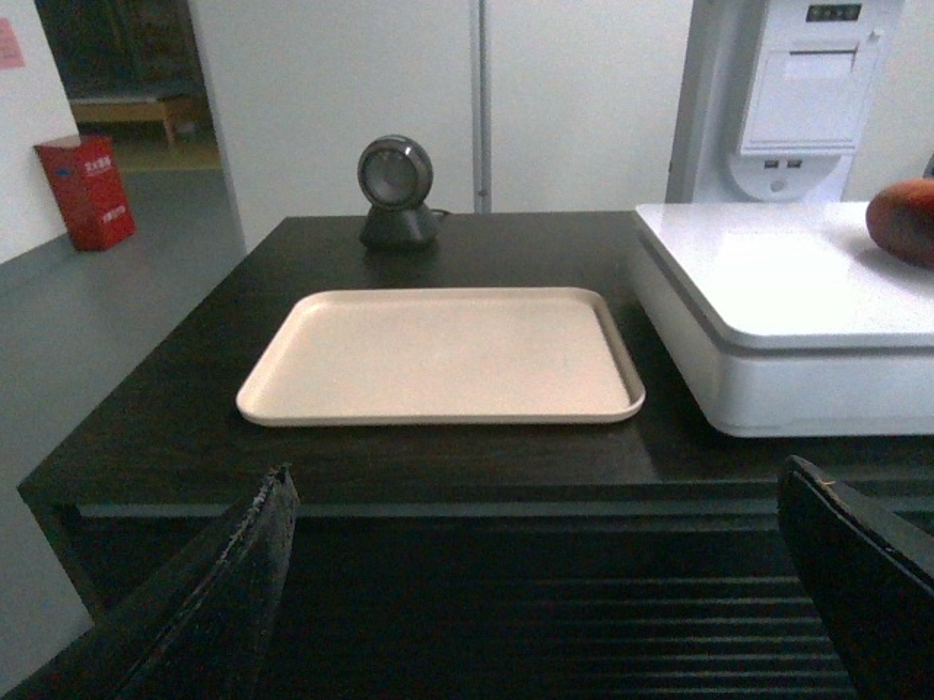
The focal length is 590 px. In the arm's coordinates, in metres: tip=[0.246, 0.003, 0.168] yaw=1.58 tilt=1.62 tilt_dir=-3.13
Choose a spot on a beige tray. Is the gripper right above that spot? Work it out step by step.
Beige tray: at (387, 356)
Spot straight below the gripper: below the picture
Offset right in the picture ~ -0.089 m
Offset up in the picture ~ 0.372 m
Picture right, in the arm's axes = (cos(yaw), sin(yaw)) = (cos(1.58), sin(1.58)) = (-0.009, 1.000)
Picture up, in the arm's axes = (-sin(yaw), cos(yaw)) = (-1.000, -0.009)
Move = offset right * picture right + offset up * picture up = -0.089 * (-0.009, 1.000) + 0.372 * (-1.000, -0.009) = (-0.371, -0.092) m
Goal = tip + move = (0.246, 0.003) + (-0.371, -0.092) = (-0.125, -0.089) m
Distance to move = sqrt((-0.371)**2 + (-0.092)**2) = 0.382 m
Lined up (within 0.02 m)? 0.382 >= 0.02, so no
